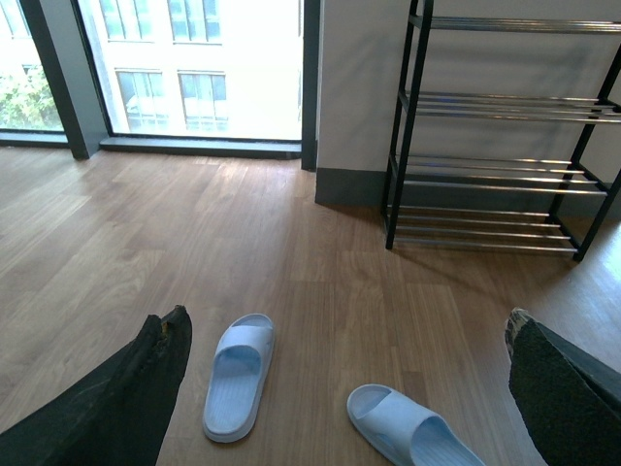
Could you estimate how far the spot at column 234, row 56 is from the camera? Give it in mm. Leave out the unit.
1666
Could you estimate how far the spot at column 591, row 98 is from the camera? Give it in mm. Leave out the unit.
1018
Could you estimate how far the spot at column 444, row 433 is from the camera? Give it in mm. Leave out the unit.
556
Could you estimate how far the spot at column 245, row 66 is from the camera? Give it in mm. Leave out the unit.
1682
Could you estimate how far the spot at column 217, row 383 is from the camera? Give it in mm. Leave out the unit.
641
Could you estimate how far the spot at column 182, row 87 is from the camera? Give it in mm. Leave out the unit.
1748
